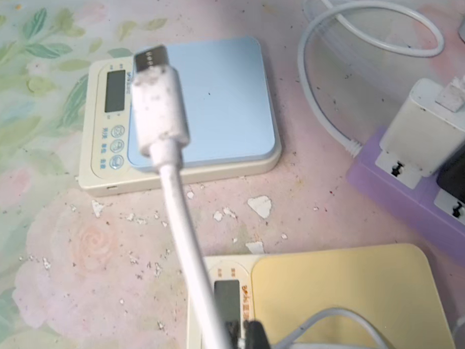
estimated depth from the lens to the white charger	24.3cm
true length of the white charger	6.6cm
